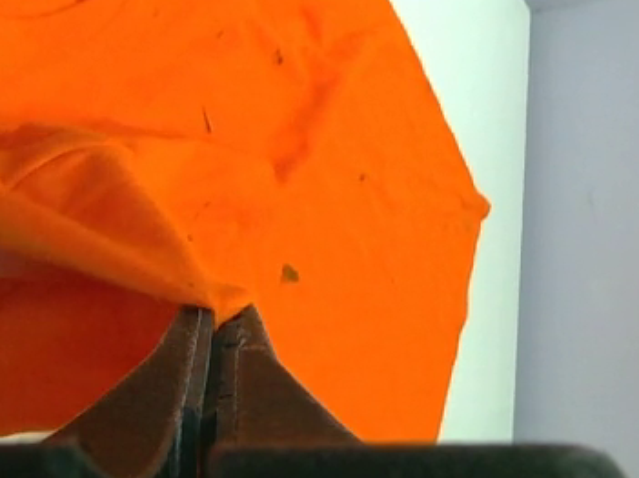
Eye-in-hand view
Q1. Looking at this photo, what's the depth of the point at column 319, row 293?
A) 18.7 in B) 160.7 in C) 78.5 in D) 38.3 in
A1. A)

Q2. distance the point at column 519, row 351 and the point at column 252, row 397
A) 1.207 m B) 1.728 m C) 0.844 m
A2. C)

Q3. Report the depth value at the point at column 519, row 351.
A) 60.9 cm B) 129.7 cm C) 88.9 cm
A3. C)

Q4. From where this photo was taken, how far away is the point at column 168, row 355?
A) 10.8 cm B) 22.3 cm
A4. A)

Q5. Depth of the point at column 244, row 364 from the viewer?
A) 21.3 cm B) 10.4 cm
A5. B)

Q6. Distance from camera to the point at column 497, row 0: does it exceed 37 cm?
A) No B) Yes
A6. B)

